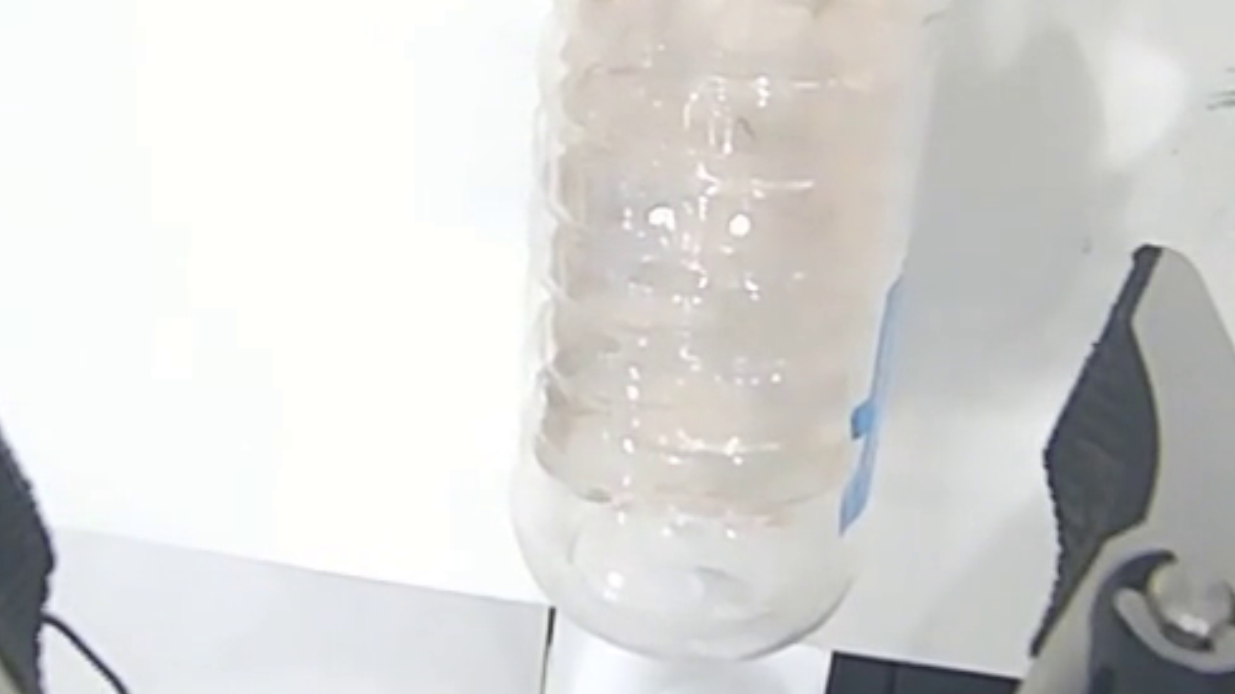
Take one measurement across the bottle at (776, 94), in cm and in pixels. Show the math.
Physical size ≈ 5.8 cm
Opposite edges: (547, 73), (924, 108)
Apparent size = √((924 - 547)² + (108 - 73)²) = 379 px
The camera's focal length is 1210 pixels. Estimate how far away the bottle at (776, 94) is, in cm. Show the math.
Distance = focal length · physical size / apparent size = 1210 · 5.8 / 379 = 18.5 cm
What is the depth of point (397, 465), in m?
0.280
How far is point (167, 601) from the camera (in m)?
1.127
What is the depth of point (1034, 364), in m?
0.250
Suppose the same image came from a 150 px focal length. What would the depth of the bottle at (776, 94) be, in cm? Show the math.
Distance = focal length · physical size / apparent size = 150 · 5.8 / 379 = 2.3 cm
